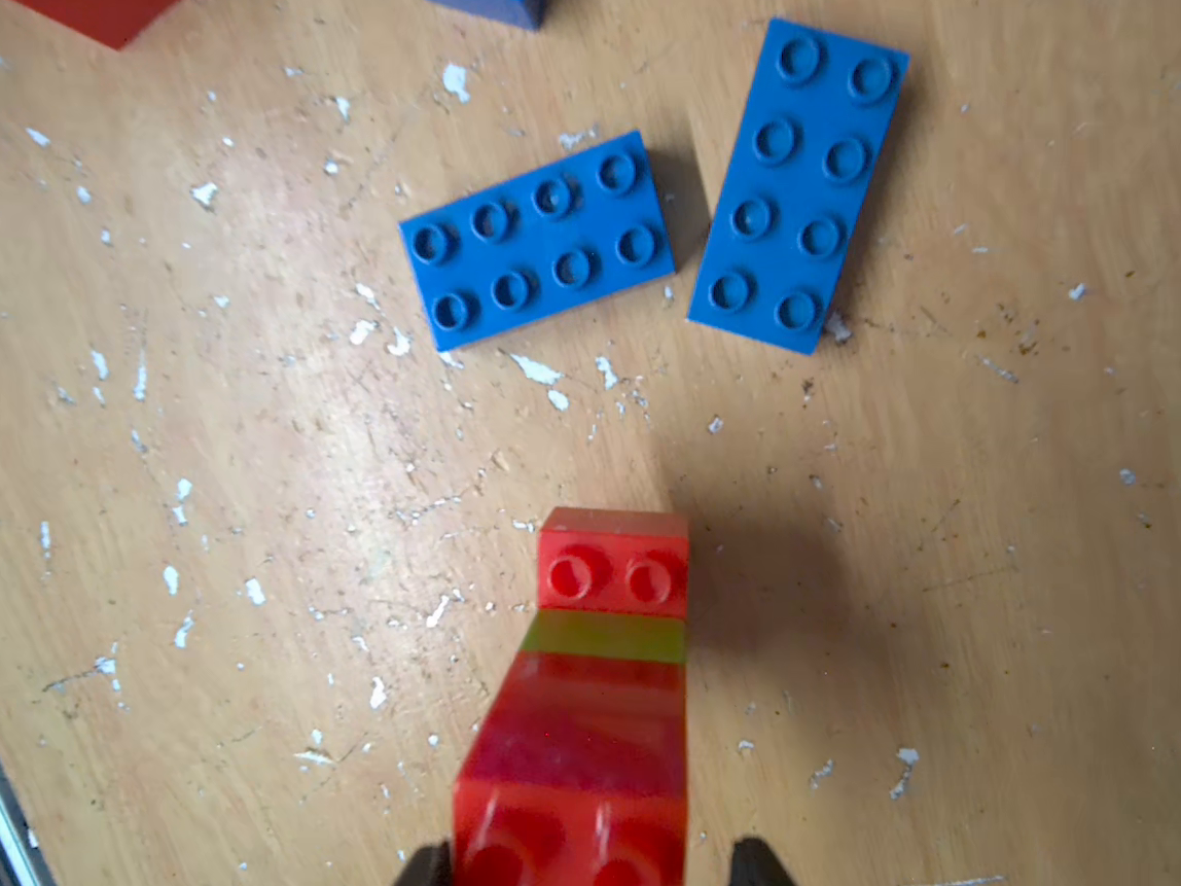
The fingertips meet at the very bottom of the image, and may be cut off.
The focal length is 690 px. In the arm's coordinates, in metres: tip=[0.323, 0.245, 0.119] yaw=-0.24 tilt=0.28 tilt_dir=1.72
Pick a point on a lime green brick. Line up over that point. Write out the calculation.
Lime green brick: at (610, 636)
Where the gripper would land: (576, 882)
Gap right in the picture: about 0.002 m
Gap up in the picture: about 0.017 m
Picture right, in the arm's axes = (cos(yaw), sin(yaw)) = (cos(-0.24), sin(-0.24)) = (0.971, -0.238)
Picture up, in the arm's axes = (-sin(yaw), cos(yaw)) = (0.238, 0.971)
Move = gap right * picture right + gap up * picture up = 0.002 * (0.971, -0.238) + 0.017 * (0.238, 0.971) = (0.006, 0.016) m
Target = tip + move = (0.323, 0.245) + (0.006, 0.016) = (0.329, 0.261) m
Length of the move = sqrt(0.006^2 + 0.016^2) = 0.017 m
Already lined up (within 0.02 m)? 0.017 < 0.02, so yes
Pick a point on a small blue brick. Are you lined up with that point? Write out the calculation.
Small blue brick: at (823, 83)
Where the gripper would land: (576, 882)
Gap right in the picture: about 0.043 m
Gap up in the picture: about 0.120 m
Picture right, in the arm's axes = (cos(yaw), sin(yaw)) = (cos(-0.24), sin(-0.24)) = (0.971, -0.238)
Picture up, in the arm's axes = (-sin(yaw), cos(yaw)) = (0.238, 0.971)
Move = gap right * picture right + gap up * picture up = 0.043 * (0.971, -0.238) + 0.120 * (0.238, 0.971) = (0.070, 0.106) m
Target = tip + move = (0.323, 0.245) + (0.070, 0.106) = (0.393, 0.351) m
Length of the move = sqrt(0.070^2 + 0.106^2) = 0.127 m
Lined up (within 0.02 m)? 0.127 >= 0.02, so no
